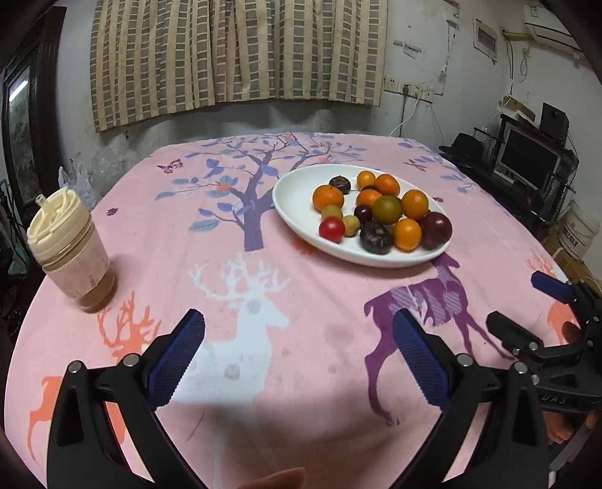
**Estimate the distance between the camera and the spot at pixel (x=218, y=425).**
approximately 12.2 cm

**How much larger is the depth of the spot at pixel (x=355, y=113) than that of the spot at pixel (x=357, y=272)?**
approximately 78.3 cm

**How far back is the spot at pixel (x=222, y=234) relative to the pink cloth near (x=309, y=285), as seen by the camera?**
approximately 5.7 cm

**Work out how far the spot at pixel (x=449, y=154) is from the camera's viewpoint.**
approximately 103.2 cm

